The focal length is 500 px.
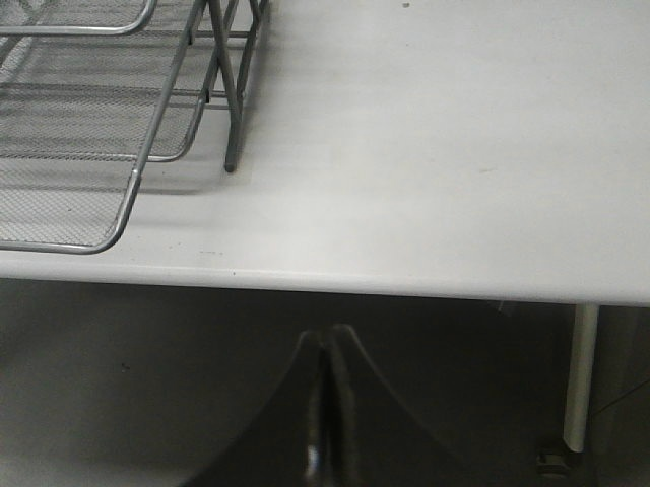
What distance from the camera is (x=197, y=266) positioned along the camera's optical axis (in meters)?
0.428

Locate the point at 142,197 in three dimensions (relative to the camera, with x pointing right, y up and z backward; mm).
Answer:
(-168, 32, -471)

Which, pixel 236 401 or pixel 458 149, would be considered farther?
pixel 236 401

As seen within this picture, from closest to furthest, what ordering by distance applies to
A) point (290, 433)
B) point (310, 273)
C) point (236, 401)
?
1. point (290, 433)
2. point (310, 273)
3. point (236, 401)

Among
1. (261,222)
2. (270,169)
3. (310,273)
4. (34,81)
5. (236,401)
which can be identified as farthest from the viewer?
(236,401)

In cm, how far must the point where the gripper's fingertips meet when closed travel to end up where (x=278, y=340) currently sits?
103.4

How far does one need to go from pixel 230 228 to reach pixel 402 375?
763 mm

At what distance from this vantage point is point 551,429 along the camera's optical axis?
3.351 feet

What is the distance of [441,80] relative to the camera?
1.776 ft

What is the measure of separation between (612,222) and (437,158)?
0.160 metres

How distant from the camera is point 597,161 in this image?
1.548 feet

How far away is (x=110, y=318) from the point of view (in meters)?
1.129

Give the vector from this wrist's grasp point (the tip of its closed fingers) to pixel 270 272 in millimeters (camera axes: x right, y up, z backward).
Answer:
(-46, -2, -305)

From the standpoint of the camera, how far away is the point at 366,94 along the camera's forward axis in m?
0.534

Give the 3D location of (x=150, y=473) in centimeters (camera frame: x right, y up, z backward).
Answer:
(-35.0, -49.5, -103.4)

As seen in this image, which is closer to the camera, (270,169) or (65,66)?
(270,169)

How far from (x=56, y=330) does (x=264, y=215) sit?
1001mm

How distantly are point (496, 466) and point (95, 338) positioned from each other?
93.4 centimetres

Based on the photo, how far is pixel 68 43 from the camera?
0.589 meters

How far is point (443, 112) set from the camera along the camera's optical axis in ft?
1.690

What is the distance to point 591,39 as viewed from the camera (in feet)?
1.867

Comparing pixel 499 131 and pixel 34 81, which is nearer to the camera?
pixel 499 131

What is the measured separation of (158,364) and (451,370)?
0.664 metres

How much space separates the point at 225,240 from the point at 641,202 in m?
0.368

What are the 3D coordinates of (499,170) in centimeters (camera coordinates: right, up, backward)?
(16.6, 5.7, -47.0)

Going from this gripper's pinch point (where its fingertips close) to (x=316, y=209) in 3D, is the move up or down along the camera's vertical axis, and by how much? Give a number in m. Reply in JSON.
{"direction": "up", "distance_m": 0.052}

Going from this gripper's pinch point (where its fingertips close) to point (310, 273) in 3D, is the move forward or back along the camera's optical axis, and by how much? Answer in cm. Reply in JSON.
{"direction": "forward", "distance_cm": 30.3}
